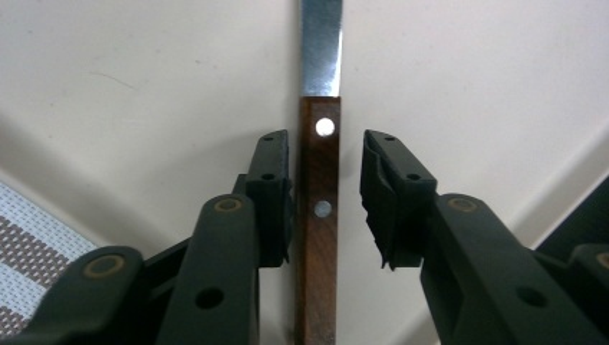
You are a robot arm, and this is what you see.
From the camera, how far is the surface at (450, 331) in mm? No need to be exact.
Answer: 64
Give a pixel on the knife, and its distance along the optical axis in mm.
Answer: (321, 216), 95mm
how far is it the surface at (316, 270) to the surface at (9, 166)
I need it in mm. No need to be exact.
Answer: 86
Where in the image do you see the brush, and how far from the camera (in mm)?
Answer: not found
